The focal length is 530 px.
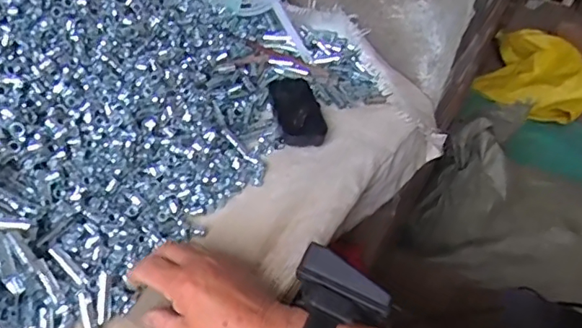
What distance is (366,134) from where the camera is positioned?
2.000ft

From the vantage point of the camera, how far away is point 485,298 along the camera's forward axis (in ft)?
3.837

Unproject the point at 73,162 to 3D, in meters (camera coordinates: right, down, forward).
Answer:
(-0.197, -0.001, 0.470)

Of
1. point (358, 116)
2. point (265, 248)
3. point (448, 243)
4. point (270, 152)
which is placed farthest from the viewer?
point (448, 243)

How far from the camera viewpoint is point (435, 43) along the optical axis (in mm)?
672

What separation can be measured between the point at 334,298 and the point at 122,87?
30.4 cm

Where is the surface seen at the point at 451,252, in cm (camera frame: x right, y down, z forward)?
(36.3, 20.0, 120.0)

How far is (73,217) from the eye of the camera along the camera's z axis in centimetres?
44.6

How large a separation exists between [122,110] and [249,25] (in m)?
0.290

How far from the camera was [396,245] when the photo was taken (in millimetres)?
1166

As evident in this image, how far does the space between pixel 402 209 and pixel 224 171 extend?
0.725 meters

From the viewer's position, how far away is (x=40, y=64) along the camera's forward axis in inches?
19.04

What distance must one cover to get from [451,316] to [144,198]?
47.1cm

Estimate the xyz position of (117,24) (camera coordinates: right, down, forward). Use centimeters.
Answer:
(-17.8, -14.2, 53.8)

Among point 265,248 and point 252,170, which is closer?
point 265,248

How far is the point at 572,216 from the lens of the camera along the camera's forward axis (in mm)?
1400

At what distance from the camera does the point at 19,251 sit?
0.400 metres

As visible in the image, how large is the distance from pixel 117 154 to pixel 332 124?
246 millimetres

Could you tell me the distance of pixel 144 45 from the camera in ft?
1.833

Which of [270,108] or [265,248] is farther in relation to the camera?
[270,108]

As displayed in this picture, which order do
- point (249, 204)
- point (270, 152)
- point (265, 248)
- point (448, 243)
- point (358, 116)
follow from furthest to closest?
point (448, 243)
point (358, 116)
point (270, 152)
point (249, 204)
point (265, 248)

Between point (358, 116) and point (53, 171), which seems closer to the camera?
point (53, 171)

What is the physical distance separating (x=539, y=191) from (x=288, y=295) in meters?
1.118
